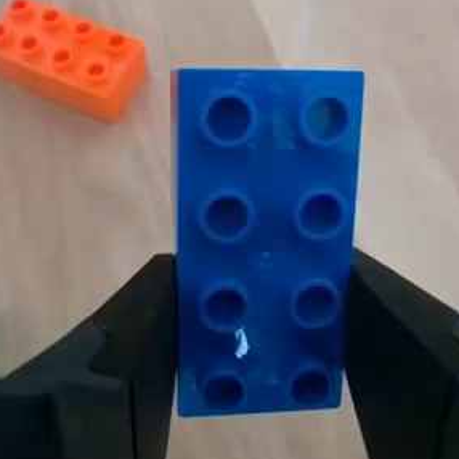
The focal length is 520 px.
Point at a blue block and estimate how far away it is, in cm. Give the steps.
Position in the image: (265, 119)
Edges: (268, 69), (268, 411)
Size in pixels = 411 - 69 = 342 px
Real size: about 5.9 cm
Depth = focal length * real size / size in pixels = 520 * 5.9 / 342 = 9.0 cm
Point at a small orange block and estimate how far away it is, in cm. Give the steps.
Position in the image: (76, 61)
Edges: (47, 96), (79, 17)
Size in pixels = sqrt((79 - 47)^2 + (96 - 17)^2) = 85 px
Real size: about 3.4 cm
Depth = focal length * real size / size in pixels = 520 * 3.4 / 85 = 20.8 cm
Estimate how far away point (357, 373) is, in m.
0.09
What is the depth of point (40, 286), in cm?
18.4
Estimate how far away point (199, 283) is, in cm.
8.8
